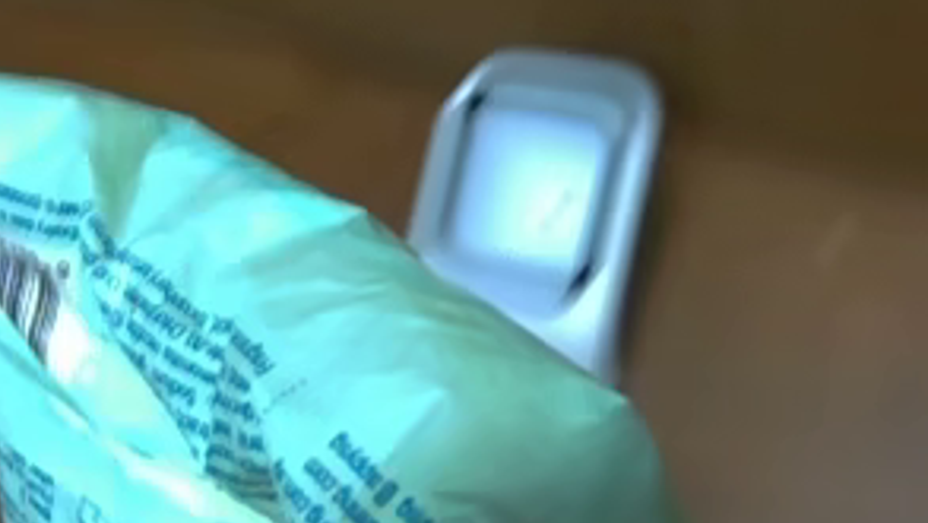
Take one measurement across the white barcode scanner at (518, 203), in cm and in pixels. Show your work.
Actual span ≈ 9.4 cm
Endpoints: (420, 185), (638, 226)
Span in the image = √((638 − 420)² + (226 − 185)²) = 222 px
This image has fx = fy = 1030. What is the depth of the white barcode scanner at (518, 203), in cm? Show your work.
Distance from the camera = focal length × actual span ÷ span in the image = 1030 × 9.4 ÷ 222 = 43.6 cm
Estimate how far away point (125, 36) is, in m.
0.628
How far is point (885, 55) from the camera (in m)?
0.419
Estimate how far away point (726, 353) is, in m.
0.443
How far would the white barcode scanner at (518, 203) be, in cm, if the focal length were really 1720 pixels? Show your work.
Distance from the camera = focal length × actual span ÷ span in the image = 1720 × 9.4 ÷ 222 = 72.8 cm
